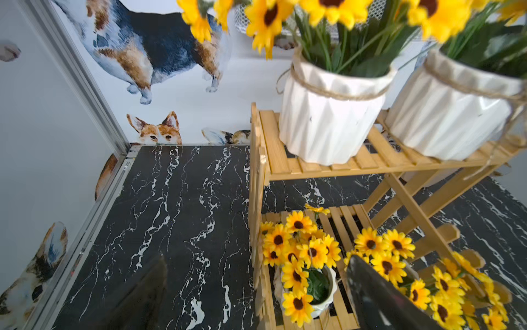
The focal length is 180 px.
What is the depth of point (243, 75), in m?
0.490
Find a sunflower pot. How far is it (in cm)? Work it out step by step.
Pixel: (324, 125)
Opposite edges: (282, 99), (374, 120)
Size in the image = √((374 - 282)² + (120 - 99)²) = 94 px
Actual size ≈ 8.0 cm
Depth = focal length · actual size / size in the image = 180 · 8.0 / 94 = 15.3 cm
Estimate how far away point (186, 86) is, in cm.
49.7
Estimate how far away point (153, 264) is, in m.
0.084
